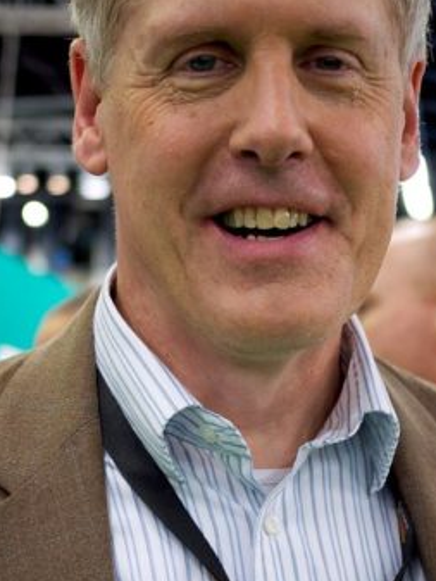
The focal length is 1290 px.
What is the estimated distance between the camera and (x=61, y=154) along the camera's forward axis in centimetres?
1676

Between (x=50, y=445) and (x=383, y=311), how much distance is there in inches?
79.6

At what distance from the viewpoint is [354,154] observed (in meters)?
1.50

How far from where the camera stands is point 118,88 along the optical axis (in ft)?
5.05

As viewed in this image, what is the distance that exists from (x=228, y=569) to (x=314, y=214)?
0.42 m

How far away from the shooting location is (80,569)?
1.37 m

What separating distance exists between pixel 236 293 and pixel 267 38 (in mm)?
291

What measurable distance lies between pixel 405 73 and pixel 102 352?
0.53m

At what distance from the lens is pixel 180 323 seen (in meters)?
1.56

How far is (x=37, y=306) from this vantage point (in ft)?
31.8

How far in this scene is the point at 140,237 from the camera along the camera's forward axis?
1521 mm

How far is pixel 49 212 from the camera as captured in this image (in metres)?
19.2

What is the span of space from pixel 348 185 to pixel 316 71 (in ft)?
0.45

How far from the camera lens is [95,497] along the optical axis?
1427 mm

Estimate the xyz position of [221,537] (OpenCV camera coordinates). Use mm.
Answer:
(4, 289, 1508)

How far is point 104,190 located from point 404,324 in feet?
44.8

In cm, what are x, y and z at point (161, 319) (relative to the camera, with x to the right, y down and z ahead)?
(-7, 4, 158)

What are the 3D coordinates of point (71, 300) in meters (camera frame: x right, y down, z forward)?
(-0.45, 0.03, 4.02)
